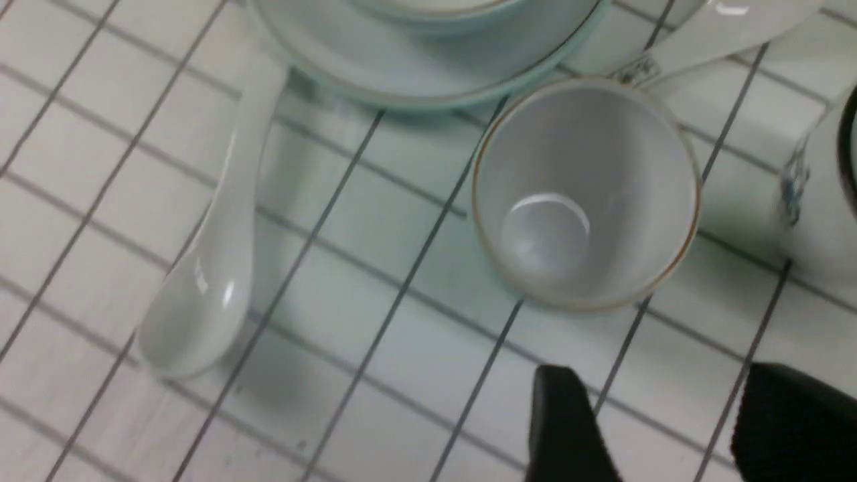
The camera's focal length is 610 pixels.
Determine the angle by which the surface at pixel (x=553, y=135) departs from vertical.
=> Around 9 deg.
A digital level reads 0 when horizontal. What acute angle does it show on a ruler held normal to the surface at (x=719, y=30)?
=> Around 81 deg.
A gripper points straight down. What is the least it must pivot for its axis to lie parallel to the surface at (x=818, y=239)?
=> Around 10 deg.
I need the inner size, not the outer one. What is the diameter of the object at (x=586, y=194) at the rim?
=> Around 65 mm.
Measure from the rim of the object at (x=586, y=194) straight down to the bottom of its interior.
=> Around 76 mm.
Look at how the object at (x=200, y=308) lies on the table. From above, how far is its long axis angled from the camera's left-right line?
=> Around 71 deg.
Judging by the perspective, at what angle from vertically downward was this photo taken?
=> Around 11 deg.
